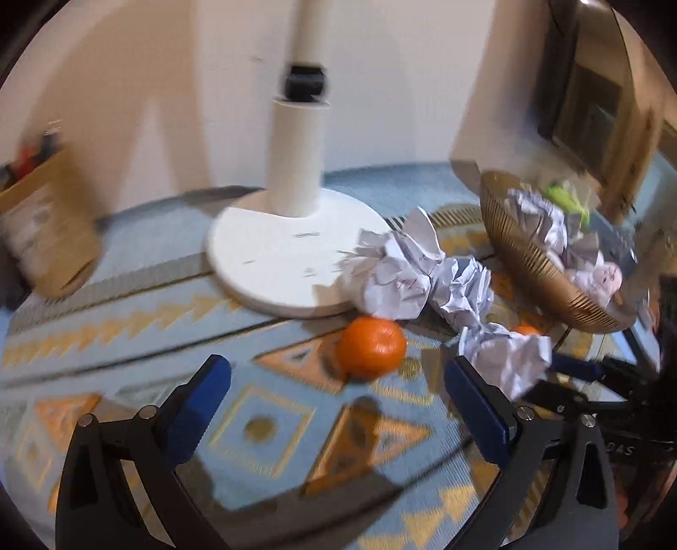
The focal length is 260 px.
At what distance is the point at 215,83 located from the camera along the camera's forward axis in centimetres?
16.6

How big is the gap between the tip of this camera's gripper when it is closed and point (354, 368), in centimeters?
2.1

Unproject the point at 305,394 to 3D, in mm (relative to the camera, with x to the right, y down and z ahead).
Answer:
(-17, 64, 140)

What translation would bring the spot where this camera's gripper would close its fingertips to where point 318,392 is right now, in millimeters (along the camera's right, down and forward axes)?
(-9, 29, 12)

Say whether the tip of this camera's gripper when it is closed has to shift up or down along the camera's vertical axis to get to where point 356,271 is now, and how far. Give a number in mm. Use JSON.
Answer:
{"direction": "up", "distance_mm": 41}

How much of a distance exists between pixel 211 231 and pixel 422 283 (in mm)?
168

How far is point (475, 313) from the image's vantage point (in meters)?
0.152

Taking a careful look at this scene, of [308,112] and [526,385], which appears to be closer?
[526,385]

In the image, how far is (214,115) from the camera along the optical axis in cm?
19.0

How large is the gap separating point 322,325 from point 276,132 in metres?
0.149

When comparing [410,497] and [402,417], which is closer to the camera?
[410,497]

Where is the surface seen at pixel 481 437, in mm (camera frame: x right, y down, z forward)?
(50, 53, 68)

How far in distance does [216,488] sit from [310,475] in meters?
0.052

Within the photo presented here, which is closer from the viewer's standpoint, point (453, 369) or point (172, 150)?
point (453, 369)

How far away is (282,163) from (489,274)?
17.8cm

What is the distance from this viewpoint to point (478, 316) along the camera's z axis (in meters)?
0.154

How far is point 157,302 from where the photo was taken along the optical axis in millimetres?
162

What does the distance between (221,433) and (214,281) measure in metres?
0.112

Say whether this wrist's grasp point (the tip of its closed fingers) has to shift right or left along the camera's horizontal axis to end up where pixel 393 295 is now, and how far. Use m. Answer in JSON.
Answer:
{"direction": "right", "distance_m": 0.032}

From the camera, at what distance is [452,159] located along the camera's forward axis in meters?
0.359

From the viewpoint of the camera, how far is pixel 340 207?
0.798 feet

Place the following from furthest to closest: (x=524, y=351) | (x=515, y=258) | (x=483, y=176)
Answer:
1. (x=483, y=176)
2. (x=515, y=258)
3. (x=524, y=351)

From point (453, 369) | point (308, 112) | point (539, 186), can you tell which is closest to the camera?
point (453, 369)

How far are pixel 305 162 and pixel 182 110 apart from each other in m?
0.136

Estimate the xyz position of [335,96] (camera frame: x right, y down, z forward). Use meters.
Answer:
(0.000, -0.198, 0.225)

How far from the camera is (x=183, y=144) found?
19.6cm

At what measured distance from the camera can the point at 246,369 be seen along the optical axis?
5.67 inches
